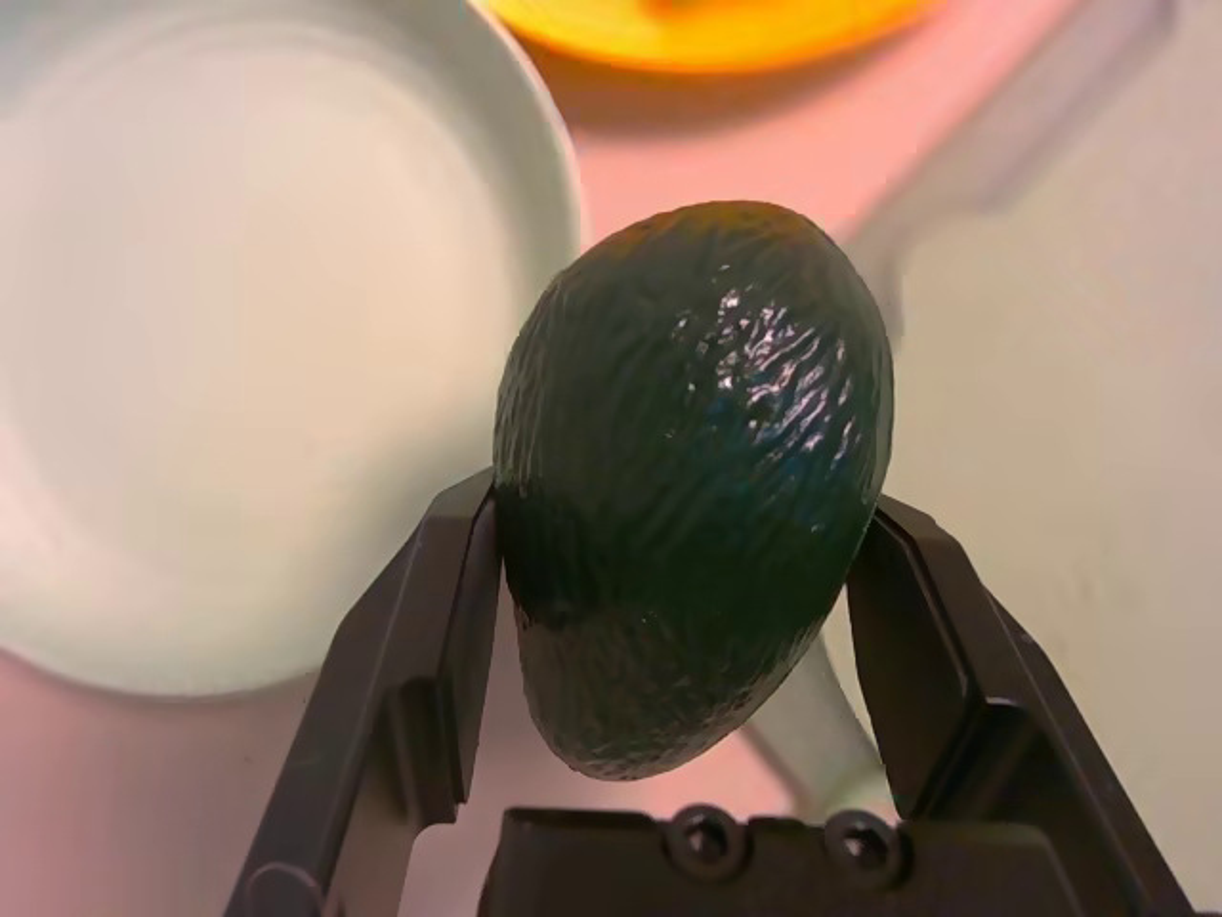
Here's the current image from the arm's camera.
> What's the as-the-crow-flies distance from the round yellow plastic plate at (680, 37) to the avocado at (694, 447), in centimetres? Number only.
15.2
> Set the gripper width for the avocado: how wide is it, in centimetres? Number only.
5.5
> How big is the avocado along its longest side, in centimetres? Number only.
8.4
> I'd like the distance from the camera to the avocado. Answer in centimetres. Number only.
9.2
